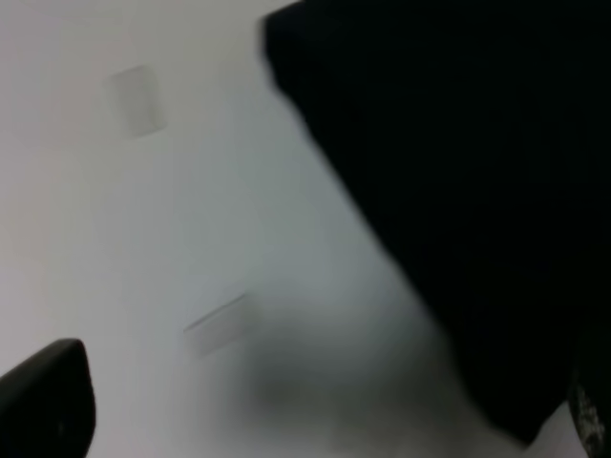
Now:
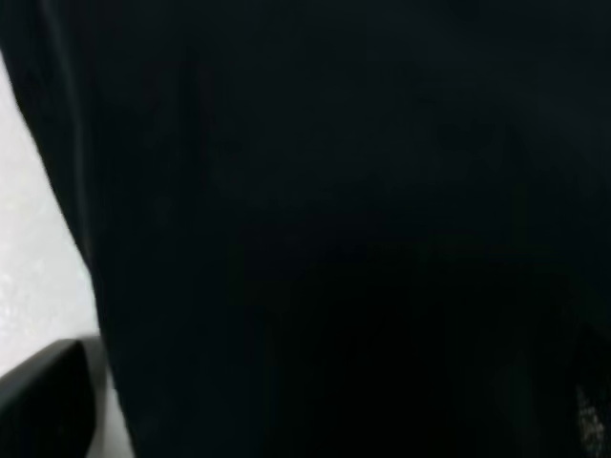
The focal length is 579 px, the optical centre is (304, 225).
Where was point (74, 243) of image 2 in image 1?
[345, 192]
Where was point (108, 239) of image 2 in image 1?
[359, 187]
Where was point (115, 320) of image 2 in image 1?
[372, 221]
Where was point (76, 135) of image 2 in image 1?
[333, 143]
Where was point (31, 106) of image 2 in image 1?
[312, 135]
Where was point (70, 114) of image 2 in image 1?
[328, 135]
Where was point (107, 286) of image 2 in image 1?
[365, 207]
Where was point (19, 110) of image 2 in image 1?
[308, 138]
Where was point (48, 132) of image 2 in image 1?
[322, 145]
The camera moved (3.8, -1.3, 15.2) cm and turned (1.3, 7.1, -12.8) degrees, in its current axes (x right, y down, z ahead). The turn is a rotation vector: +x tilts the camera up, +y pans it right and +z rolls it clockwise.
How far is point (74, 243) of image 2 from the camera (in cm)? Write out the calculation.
Match in image 1: (345, 192)
Lens distortion: small
With the camera's turn undone = (345, 192) rotated by (-1.3, -7.1, 12.8) degrees = (279, 207)
Parallax in x = 279 - 74 = 205 px
Pixels from centre = 279 - 304 = -25 px
Depth = (focal length * move right - pixels from centre * move ahead) / parallax = (579 * 3.8 - (-25) * 15.2) / 205 = (2200.2 - (-380)) / 205 = 2580.2 / 205 = 12.6 cm
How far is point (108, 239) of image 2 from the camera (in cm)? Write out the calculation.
Match in image 1: (359, 187)
Lens distortion: small
With the camera's turn undone = (359, 187) rotated by (-1.3, -7.1, 12.8) degrees = (293, 205)
Parallax in x = 293 - 108 = 185 px
Pixels from centre = 293 - 304 = -11 px
Depth = (focal length * move right - pixels from centre * move ahead) / parallax = (579 * 3.8 - (-11) * 15.2) / 185 = (2200.2 - (-167.2)) / 185 = 2367.4 / 185 = 12.8 cm
